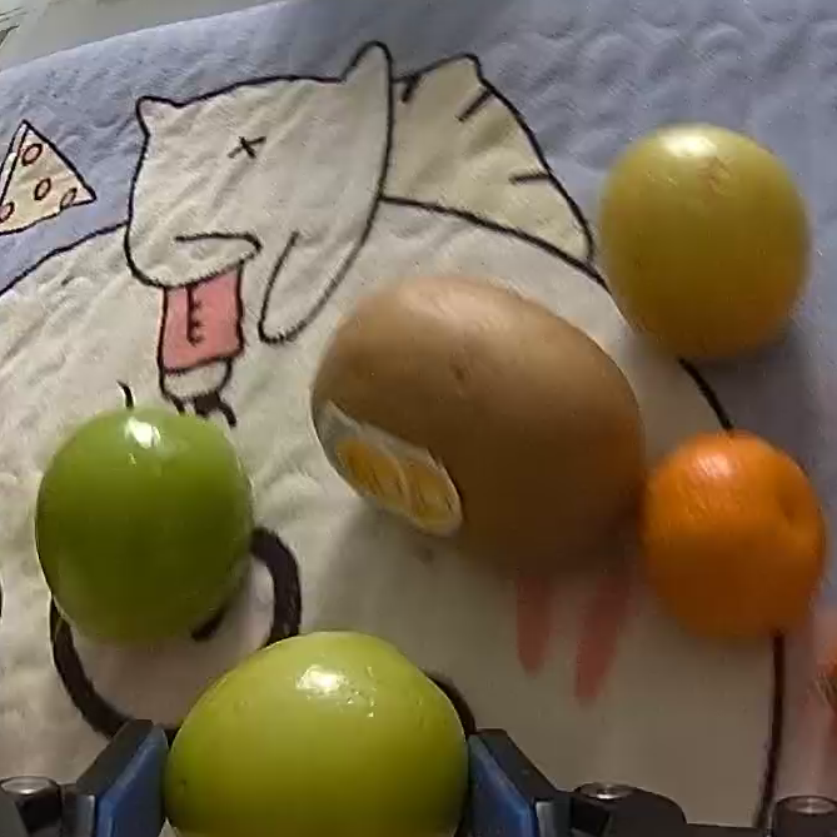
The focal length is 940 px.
- If the image is covered over from the top downward, is the brown kiwi hidden before the yellow-green fruit near (705, 238)?
= no
- If a hook dragged the yellow-green fruit near (705, 238) horizontally until it lined up with the picture's centre, would it move right or left?
= left
- Which half of the photo, right or left, would you crop off to get rid of the yellow-green fruit near (705, 238)?
= right
- Pulling a blind down over this picture from the top, which disappears first: the yellow-green fruit near (705, 238) or the brown kiwi?
= the yellow-green fruit
